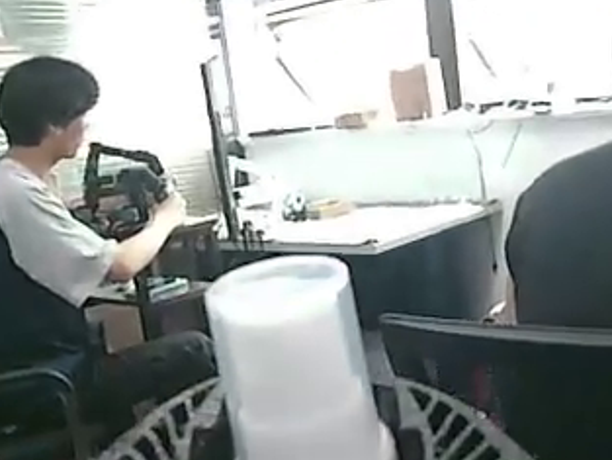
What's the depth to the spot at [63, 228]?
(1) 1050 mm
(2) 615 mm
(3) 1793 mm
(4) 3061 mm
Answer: 3
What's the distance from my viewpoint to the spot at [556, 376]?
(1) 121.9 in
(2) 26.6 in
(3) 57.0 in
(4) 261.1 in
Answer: 2
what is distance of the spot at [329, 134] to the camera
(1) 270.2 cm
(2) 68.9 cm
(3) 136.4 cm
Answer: 1
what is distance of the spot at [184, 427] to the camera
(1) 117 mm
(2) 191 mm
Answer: 1
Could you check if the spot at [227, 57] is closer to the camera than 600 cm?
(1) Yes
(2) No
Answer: 1
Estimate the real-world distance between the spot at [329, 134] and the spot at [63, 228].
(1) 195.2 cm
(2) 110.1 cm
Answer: 2
